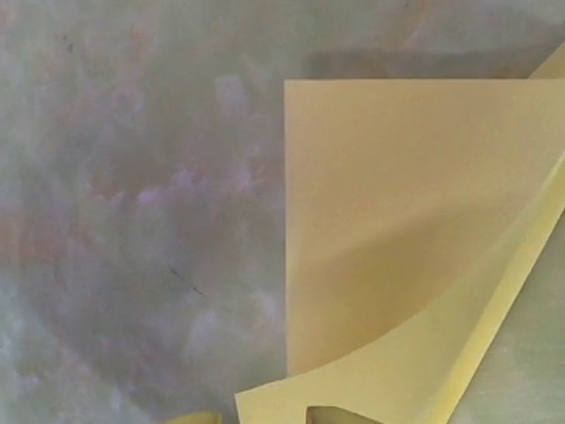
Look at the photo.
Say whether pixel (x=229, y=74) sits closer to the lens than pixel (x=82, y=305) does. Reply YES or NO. YES
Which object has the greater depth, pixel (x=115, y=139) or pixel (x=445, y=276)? pixel (x=115, y=139)
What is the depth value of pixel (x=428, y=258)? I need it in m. approx. 0.16 m
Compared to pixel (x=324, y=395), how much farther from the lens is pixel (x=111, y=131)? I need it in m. approx. 0.07 m
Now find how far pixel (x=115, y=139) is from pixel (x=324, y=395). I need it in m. approx. 0.13 m
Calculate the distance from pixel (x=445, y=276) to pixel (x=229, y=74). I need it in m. approx. 0.09 m
